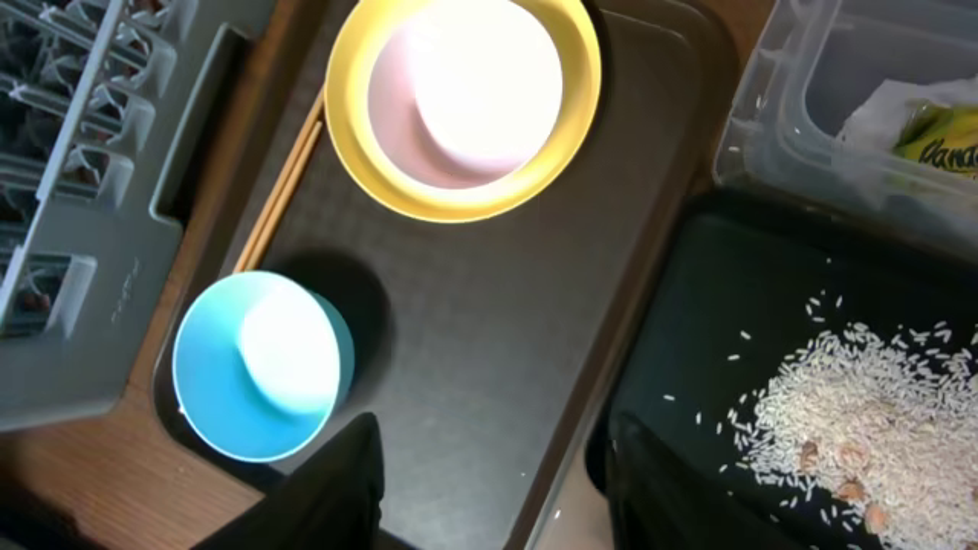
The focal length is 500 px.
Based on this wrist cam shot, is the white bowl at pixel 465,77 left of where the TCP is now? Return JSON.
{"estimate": true}
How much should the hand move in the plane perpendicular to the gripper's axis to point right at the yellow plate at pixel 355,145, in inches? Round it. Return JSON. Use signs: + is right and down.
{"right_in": -4, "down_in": 0}
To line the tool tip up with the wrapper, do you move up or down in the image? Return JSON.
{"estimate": "up"}
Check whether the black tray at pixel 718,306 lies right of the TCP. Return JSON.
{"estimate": true}
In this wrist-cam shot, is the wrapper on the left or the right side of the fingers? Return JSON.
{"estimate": "right"}
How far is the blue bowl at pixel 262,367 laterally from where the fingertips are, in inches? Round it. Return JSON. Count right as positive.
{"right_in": -6}
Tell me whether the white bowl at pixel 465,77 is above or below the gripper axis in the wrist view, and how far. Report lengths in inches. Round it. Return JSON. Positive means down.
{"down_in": -2}
